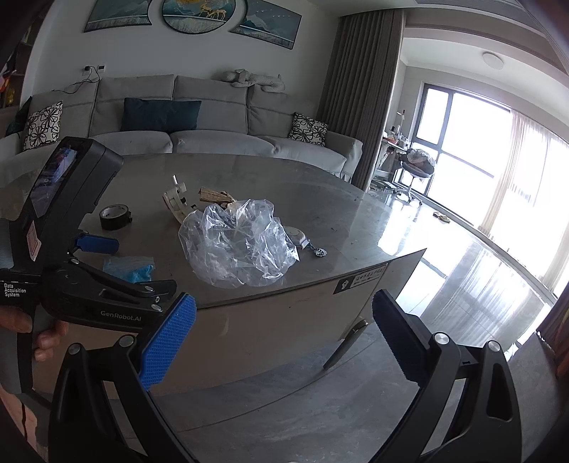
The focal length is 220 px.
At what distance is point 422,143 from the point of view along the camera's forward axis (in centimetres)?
295.9

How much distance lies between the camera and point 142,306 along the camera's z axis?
0.364 feet

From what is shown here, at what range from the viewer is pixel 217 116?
158.8cm

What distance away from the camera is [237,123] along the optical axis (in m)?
1.705

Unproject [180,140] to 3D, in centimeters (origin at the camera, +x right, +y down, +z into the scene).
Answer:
(-61.2, -56.4, 109.9)

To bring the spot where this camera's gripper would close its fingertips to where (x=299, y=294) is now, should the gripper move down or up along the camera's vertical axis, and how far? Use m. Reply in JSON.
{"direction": "down", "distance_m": 0.029}

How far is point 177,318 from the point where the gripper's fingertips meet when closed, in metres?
0.066

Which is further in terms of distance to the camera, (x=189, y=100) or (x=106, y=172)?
(x=189, y=100)

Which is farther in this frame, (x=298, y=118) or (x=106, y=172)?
(x=298, y=118)

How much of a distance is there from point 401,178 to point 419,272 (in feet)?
9.225

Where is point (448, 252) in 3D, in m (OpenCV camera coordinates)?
(1.413, 0.142, 1.490)

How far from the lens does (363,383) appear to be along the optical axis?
1.574 ft

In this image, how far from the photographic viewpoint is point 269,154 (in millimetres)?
1426

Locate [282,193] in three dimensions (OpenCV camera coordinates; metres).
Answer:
(-0.004, -0.092, 0.464)

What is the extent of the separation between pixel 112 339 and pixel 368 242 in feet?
1.229

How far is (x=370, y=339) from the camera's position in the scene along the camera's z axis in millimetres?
631

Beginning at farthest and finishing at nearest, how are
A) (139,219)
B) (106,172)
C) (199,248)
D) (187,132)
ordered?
(187,132) > (139,219) > (199,248) > (106,172)

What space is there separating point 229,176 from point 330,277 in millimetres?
365

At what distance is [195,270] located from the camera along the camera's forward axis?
0.612 ft

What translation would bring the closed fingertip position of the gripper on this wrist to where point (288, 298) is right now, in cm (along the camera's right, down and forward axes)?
(0.3, 3.2, 10.4)

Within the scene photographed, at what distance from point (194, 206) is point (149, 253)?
0.127 meters

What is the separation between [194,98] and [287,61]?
1.146 meters

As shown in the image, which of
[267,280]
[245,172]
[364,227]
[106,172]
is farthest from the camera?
[245,172]

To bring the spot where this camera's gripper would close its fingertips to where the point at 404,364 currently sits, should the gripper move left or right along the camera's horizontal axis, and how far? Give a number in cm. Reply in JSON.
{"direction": "right", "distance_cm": 4.8}

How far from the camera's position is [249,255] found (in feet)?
0.630

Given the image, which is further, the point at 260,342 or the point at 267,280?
the point at 260,342
